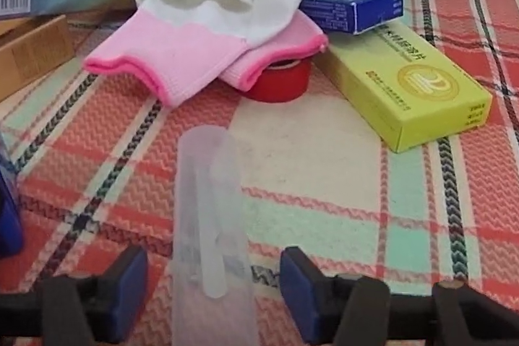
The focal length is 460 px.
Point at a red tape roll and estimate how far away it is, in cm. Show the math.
Position in the image: (282, 80)
Edge pixels: (276, 63), (280, 102)
Span in the image = √((280 − 276)² + (102 − 63)²) = 39 px
True span ≈ 2.1 cm
Distance from the camera = focal length × true span / span in the image = 460 × 2.1 / 39 = 24.8 cm
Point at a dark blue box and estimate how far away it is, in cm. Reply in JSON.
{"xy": [353, 3], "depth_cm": 23.8}
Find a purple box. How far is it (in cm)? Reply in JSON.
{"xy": [38, 0], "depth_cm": 26.6}
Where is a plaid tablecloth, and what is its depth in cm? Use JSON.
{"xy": [458, 238], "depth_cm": 17.2}
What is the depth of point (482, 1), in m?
0.34
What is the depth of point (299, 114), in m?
0.24
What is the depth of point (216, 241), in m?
0.14
